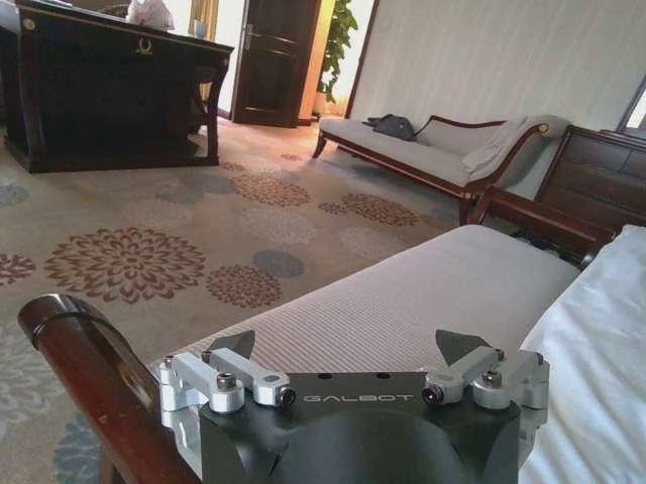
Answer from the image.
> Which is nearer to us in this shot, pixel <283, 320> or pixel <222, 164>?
pixel <283, 320>
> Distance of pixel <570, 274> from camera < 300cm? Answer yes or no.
Yes
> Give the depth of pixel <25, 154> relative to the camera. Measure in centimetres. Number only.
206
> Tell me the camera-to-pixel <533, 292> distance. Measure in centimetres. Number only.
113
